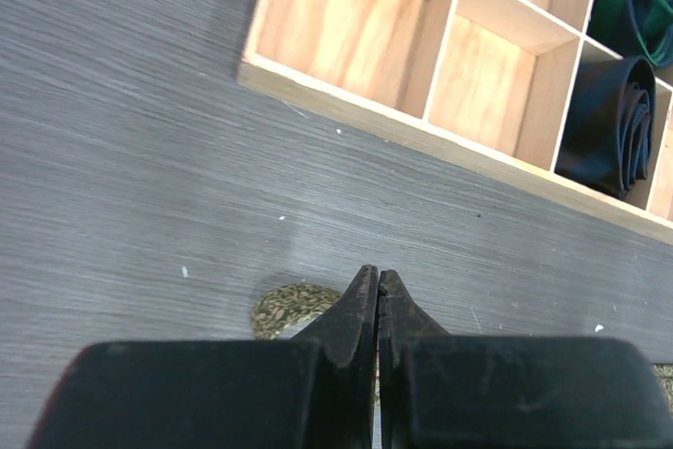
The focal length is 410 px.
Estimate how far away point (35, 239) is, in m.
0.224
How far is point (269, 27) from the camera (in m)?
0.261
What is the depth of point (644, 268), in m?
0.405
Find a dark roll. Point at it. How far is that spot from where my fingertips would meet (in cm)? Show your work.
Where the fingertips would meet: pixel (376, 275), depth ≈ 14.9 cm
Dark roll: pixel (608, 126), depth ≈ 28.6 cm
Ahead = object depth - fingertip depth = 28.6 - 14.9 = 13.7 cm
Right of the fingertips ≈ 16.4 cm
Down from the fingertips ≈ -8.9 cm
Straight-line distance = sqrt(ahead^2 + right^2 + down^2) = sqrt(13.7^2 + 16.4^2 + (-8.9)^2) = 23.1 cm
